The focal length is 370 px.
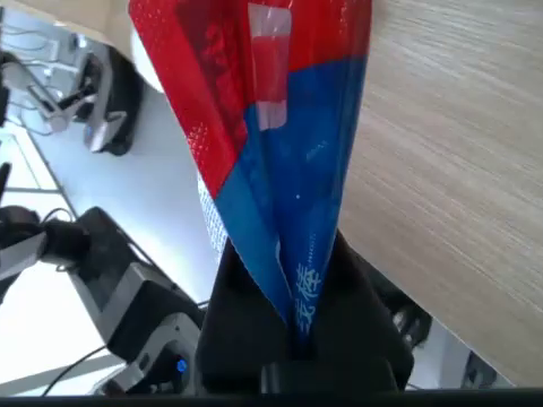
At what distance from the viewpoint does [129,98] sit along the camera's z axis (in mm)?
1983

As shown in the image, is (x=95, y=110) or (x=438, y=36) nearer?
(x=438, y=36)

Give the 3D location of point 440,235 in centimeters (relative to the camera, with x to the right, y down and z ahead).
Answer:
(15.9, 3.0, 36.3)

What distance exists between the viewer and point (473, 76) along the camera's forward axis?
348mm

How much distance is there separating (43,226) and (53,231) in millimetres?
25

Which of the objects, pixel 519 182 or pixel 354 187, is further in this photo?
pixel 354 187

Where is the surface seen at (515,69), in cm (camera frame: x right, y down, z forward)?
(20.6, -11.4, 32.8)

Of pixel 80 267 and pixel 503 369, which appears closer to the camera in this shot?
pixel 503 369

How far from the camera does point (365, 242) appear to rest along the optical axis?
0.410 meters

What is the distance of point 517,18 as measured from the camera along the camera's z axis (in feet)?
1.078

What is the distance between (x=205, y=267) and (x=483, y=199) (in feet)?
4.839

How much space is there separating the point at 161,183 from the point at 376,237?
5.552 ft

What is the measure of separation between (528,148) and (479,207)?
60mm

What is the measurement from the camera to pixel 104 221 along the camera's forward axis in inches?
28.18

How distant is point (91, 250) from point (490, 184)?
662mm

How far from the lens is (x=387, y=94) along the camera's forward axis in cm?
39.7

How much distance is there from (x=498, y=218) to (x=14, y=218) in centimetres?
69.5

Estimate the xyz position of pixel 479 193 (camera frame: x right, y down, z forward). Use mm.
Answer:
(184, -9, 343)

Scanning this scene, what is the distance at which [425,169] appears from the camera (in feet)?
1.219

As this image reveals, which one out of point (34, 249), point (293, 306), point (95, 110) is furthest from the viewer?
point (95, 110)

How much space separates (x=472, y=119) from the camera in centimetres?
34.8

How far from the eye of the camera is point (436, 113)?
0.367 meters

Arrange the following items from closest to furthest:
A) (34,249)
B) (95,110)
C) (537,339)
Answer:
(537,339) < (34,249) < (95,110)
